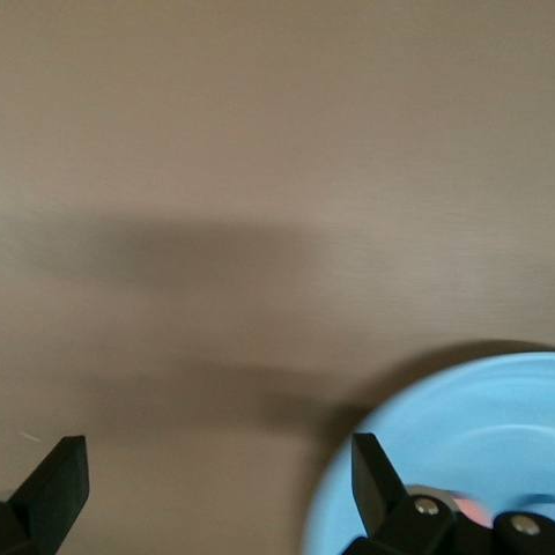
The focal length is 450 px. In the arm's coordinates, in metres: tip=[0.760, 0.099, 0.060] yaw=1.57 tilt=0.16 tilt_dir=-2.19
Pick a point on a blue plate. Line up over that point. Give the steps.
Blue plate: at (509, 430)
Spot straight below the gripper: (242, 394)
Offset right in the image ≈ 0.124 m
Offset up in the image ≈ -0.013 m
Image right, in the arm's axes = (cos(yaw), sin(yaw)) = (cos(1.57), sin(1.57)) = (0.001, 1.000)
Image up, in the arm's axes = (-sin(yaw), cos(yaw)) = (-1.000, 0.001)
Move = offset right * image right + offset up * image up = 0.124 * (0.001, 1.000) + (-0.013) * (-1.000, 0.001) = (0.013, 0.124) m
Target = tip + move = (0.760, 0.099) + (0.013, 0.124) = (0.773, 0.223) m
Distance to move = sqrt(0.013^2 + 0.124^2) = 0.125 m
Lined up already (within 0.02 m)? 0.125 >= 0.02, so no
